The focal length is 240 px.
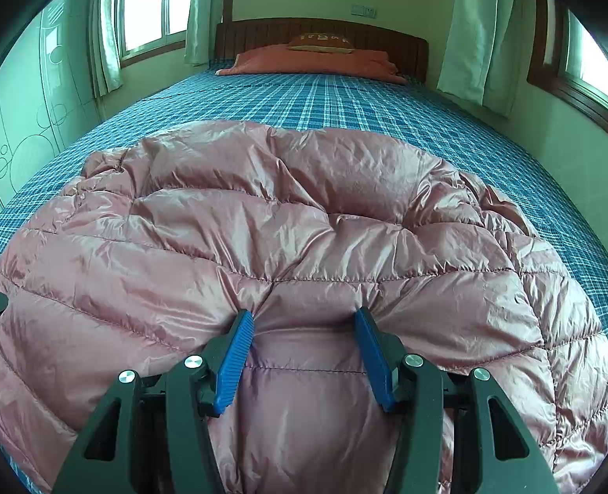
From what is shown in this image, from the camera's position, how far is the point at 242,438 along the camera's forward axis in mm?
77

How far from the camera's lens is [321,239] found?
0.138 meters

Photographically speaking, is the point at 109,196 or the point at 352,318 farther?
the point at 109,196

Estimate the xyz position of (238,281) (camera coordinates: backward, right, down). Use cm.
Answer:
(-12.2, -3.4, 1.8)

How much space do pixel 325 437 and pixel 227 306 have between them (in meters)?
0.077

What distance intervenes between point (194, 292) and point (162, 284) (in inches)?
0.74

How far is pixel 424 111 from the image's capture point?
0.535m

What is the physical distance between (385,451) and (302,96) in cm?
61.5

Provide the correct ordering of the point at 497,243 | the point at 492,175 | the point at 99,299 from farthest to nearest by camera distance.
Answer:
the point at 492,175
the point at 497,243
the point at 99,299

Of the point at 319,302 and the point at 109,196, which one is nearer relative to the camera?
the point at 319,302

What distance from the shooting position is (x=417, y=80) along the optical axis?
119.4 cm

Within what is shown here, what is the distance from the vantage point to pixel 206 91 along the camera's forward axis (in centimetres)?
64.3

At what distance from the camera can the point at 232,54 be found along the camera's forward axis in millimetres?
1234

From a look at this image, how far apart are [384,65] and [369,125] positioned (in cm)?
106.2

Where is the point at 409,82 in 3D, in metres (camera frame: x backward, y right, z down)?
(-1.118, 0.638, -1.014)

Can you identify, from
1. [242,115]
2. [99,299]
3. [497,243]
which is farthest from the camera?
[242,115]

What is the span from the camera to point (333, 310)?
0.115 m

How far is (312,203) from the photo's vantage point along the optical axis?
0.508 ft

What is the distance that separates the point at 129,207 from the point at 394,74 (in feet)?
4.565

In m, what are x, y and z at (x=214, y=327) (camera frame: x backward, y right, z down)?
(-0.105, -0.042, 0.038)

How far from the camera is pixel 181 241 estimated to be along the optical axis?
12.4cm

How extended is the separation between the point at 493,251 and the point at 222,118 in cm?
44.7

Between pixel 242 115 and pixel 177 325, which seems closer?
pixel 177 325
